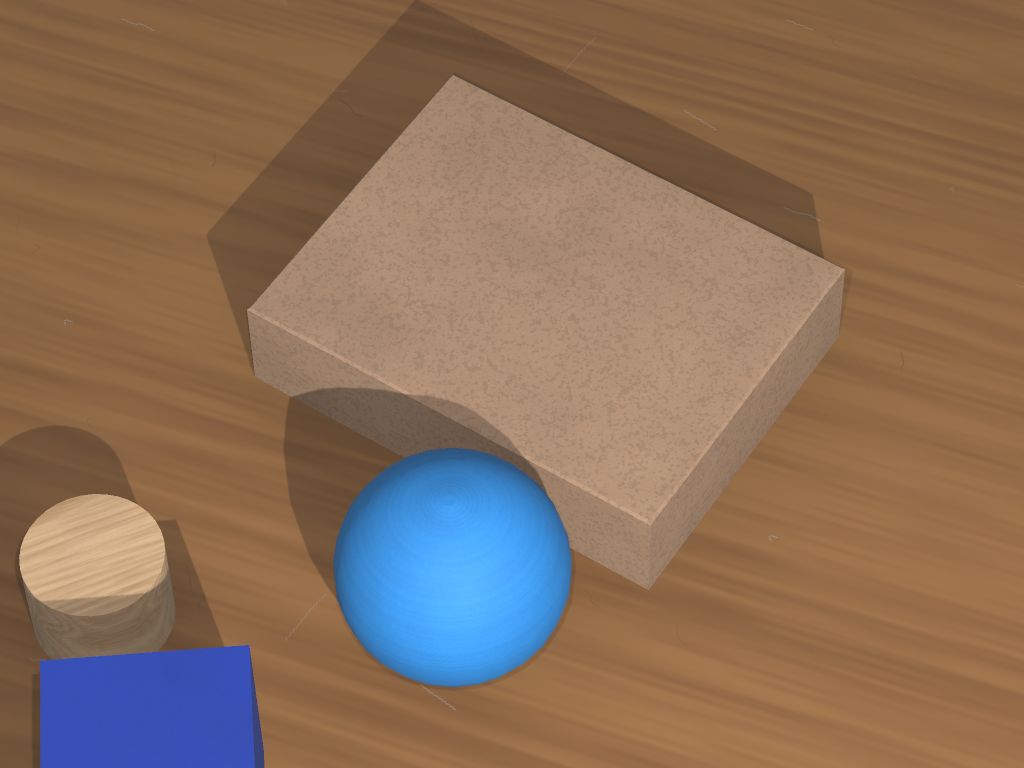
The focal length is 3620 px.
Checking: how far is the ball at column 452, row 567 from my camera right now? 981 mm
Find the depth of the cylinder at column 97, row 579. 1015 mm
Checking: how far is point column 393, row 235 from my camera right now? 1081 mm
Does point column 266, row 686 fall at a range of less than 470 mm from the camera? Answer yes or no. no
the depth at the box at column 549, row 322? 1061 mm
